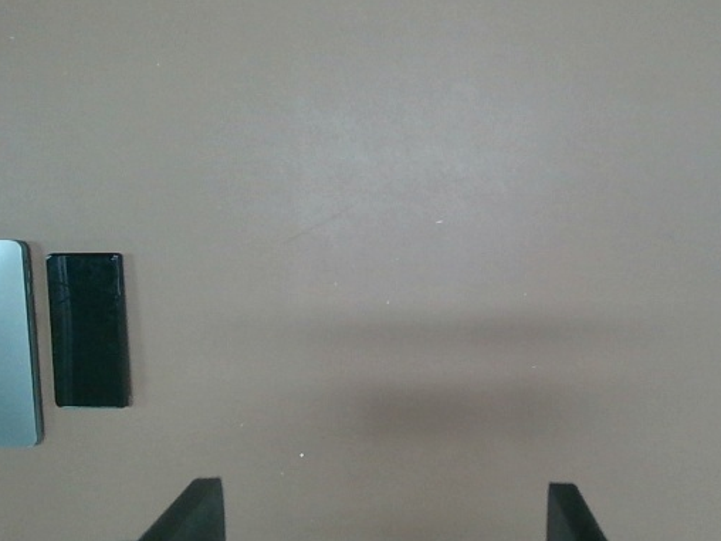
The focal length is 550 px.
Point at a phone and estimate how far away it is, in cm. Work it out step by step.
Position in the image: (88, 317)
Edges: (84, 253), (93, 404)
Size in the image = √((93 - 84)² + (404 - 253)²) = 151 px
Actual size ≈ 15.5 cm
Depth = focal length × actual size / size in the image = 550 × 15.5 / 151 = 56.5 cm
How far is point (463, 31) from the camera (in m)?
0.523
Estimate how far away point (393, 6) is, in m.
0.521
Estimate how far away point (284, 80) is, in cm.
52.8
